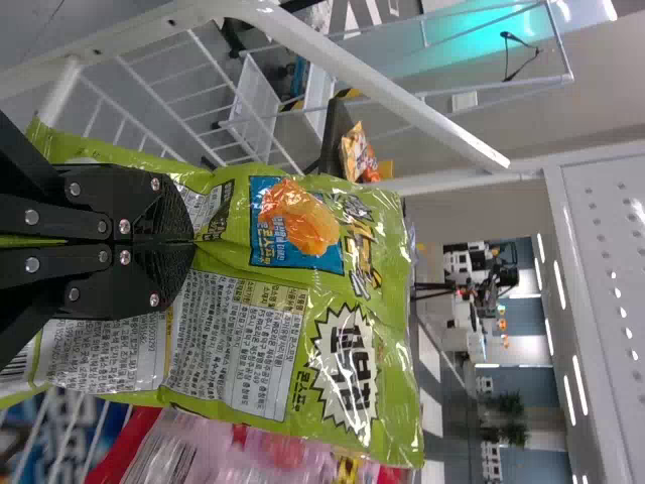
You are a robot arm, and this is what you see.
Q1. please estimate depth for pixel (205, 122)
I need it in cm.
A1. 199.6 centimeters

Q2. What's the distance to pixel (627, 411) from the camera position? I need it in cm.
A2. 27.5 centimeters

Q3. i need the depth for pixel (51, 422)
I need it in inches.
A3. 12.5 inches

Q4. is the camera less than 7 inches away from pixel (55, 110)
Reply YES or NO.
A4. NO

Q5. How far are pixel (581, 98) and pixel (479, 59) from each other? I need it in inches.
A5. 22.9 inches

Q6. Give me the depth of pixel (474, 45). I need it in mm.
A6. 2099 millimeters

